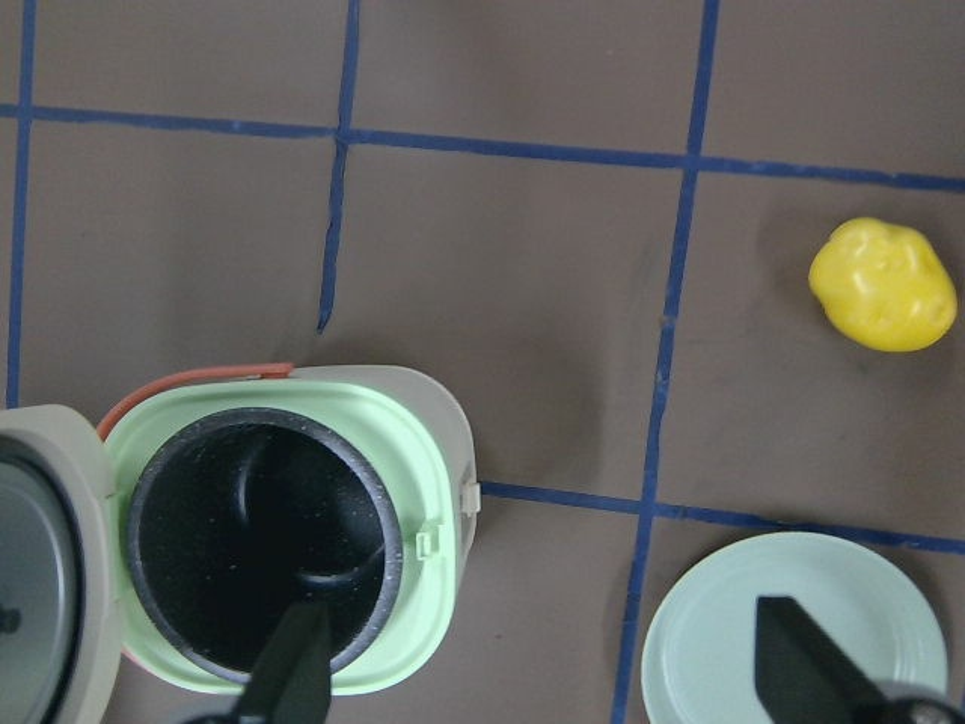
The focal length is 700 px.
Question: How far from the tips of my gripper is the round pale green plastic plate located at (698,649)?
Answer: About 38.4 cm.

